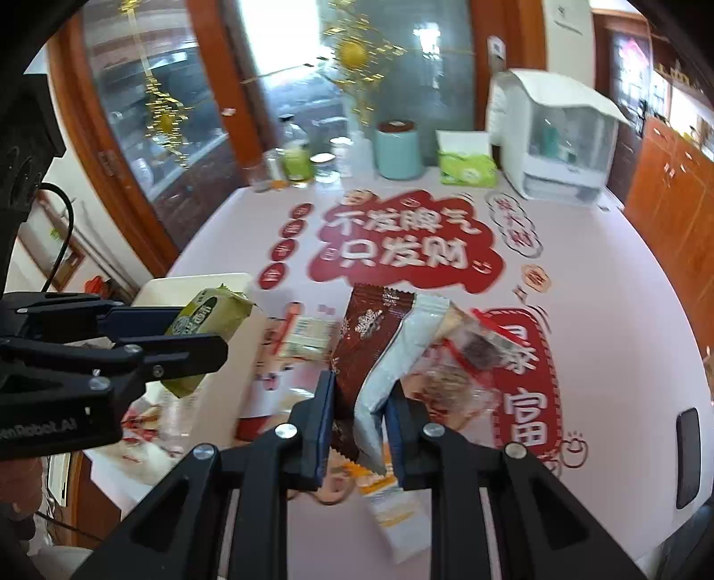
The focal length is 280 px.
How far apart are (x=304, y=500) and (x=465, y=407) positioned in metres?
0.201

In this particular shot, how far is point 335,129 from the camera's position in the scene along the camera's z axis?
609 millimetres

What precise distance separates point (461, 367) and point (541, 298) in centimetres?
18.1

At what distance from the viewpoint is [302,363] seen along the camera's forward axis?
335 mm

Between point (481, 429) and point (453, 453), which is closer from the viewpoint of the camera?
point (453, 453)

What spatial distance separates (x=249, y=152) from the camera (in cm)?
64.9

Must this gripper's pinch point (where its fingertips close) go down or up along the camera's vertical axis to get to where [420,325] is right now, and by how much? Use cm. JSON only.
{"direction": "up", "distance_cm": 2.9}

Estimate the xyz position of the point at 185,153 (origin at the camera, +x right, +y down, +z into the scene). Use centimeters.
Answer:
(-58.7, -52.3, 68.4)

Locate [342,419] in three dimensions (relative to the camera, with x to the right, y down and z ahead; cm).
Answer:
(-0.6, 4.7, 10.7)

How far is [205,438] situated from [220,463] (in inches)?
8.73

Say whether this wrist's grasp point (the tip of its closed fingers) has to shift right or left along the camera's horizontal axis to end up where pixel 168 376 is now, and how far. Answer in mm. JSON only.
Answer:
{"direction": "left", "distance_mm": 77}

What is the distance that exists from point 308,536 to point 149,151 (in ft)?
4.982

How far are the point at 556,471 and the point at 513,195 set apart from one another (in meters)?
0.550

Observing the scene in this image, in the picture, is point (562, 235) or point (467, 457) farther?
point (562, 235)

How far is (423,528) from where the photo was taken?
0.186 meters

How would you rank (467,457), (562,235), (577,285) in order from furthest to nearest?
(562,235) → (577,285) → (467,457)

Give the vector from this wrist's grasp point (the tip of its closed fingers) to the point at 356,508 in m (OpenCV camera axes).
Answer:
(-0.002, 0.166, 0.090)

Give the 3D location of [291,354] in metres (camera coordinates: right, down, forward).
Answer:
(-0.084, 0.060, 0.335)

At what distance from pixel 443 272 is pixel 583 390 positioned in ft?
0.872

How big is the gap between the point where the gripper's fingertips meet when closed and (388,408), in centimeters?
3.3

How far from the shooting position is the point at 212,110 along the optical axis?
1.869 ft

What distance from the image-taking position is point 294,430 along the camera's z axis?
7.8 centimetres

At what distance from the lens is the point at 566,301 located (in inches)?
12.73

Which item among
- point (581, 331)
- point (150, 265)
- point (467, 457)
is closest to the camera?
point (467, 457)

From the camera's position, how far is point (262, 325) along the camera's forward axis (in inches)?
14.11

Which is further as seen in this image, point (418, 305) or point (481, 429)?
point (481, 429)

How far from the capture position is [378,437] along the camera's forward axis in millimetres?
98
